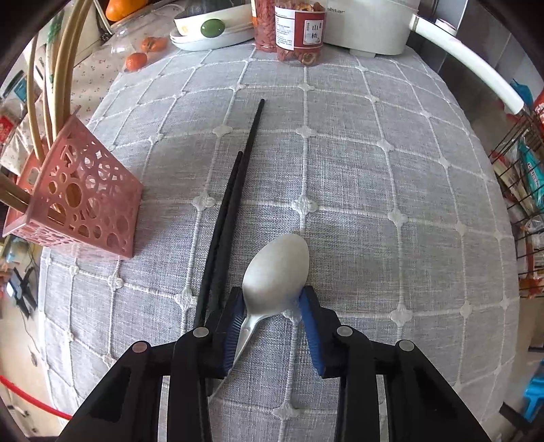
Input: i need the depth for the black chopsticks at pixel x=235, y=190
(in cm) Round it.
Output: ~14 cm.
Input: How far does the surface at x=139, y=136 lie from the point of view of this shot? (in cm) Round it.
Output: ~17 cm.
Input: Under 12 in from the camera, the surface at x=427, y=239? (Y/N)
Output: Y.
